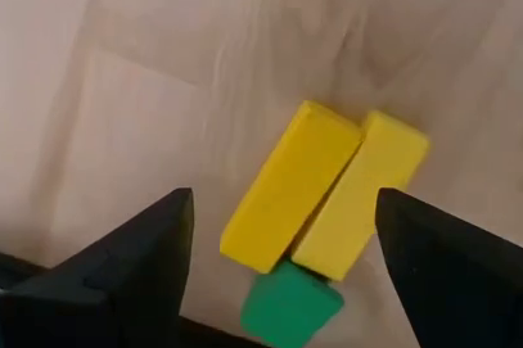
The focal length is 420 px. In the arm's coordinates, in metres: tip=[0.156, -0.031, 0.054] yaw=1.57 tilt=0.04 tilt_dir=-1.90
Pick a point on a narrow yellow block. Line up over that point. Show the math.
Narrow yellow block: pixel (312, 153)
Spot straight below the gripper: (276, 146)
Error right in the image ≈ 0.013 m
Error up in the image ≈ -0.002 m
Image right, in the arm's axes = (cos(yaw), sin(yaw)) = (cos(1.57), sin(1.57)) = (0.001, 1.000)
Image up, in the arm's axes = (-sin(yaw), cos(yaw)) = (-1.000, 0.001)
Move = error right · image right + error up · image up = 0.013 · (0.001, 1.000) + (-0.002) · (-1.000, 0.001) = (0.002, 0.013) m
Goal = tip + move = (0.156, -0.031) + (0.002, 0.013) = (0.158, -0.018) m
Distance to move = √(0.002² + 0.013²) = 0.013 m
Already lined up (within 0.02 m)? 0.013 < 0.02, so yes
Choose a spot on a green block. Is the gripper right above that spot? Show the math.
Green block: pixel (289, 304)
Spot straight below the gripper: (276, 146)
Error right in the image ≈ 0.007 m
Error up in the image ≈ -0.070 m
Image right, in the arm's axes = (cos(yaw), sin(yaw)) = (cos(1.57), sin(1.57)) = (0.001, 1.000)
Image up, in the arm's axes = (-sin(yaw), cos(yaw)) = (-1.000, 0.001)
Move = error right · image right + error up · image up = 0.007 · (0.001, 1.000) + (-0.070) · (-1.000, 0.001) = (0.070, 0.007) m
Goal = tip + move = (0.156, -0.031) + (0.070, 0.007) = (0.226, -0.024) m
Distance to move = √(0.070² + 0.007²) = 0.070 m
Lined up (within 0.02 m)? 0.070 ≥ 0.02, so no
